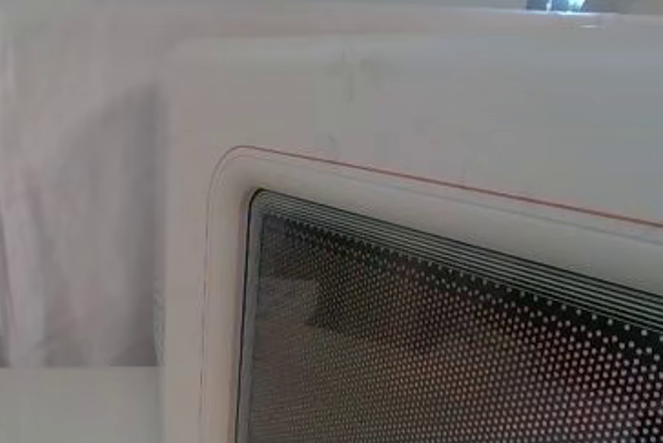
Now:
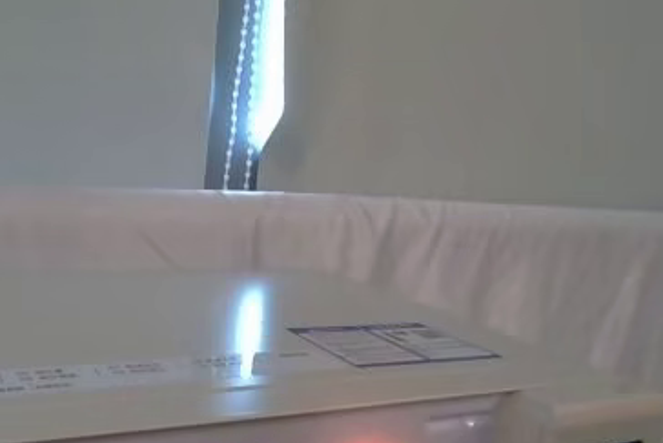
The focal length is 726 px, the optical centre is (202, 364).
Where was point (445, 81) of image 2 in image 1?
out of view
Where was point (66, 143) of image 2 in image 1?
[394, 0]
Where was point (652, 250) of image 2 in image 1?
out of view
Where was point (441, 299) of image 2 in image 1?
out of view
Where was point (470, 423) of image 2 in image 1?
out of view
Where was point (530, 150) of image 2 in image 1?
out of view
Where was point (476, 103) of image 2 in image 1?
out of view
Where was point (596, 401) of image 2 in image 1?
out of view
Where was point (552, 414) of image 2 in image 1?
out of view
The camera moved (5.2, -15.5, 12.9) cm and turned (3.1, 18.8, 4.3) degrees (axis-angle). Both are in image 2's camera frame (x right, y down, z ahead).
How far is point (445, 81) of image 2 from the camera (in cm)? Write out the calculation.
Same point in image 1: out of view, so can't triangulate
Depth: about 90.6 cm
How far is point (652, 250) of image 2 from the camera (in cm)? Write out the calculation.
Same point in image 1: out of view, so can't triangulate
Depth: about 83.3 cm
